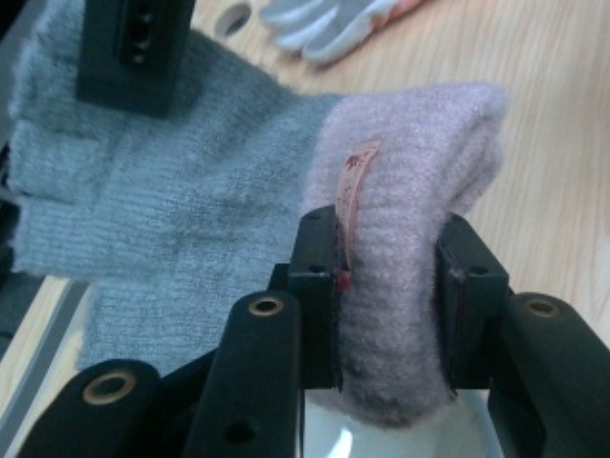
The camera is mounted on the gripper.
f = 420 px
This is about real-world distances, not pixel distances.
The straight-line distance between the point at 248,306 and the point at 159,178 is three inches.
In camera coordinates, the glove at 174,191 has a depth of five inches.
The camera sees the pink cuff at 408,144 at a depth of four inches.
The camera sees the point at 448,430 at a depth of nine inches.
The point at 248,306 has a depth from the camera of three inches.
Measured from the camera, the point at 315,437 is ten inches away.
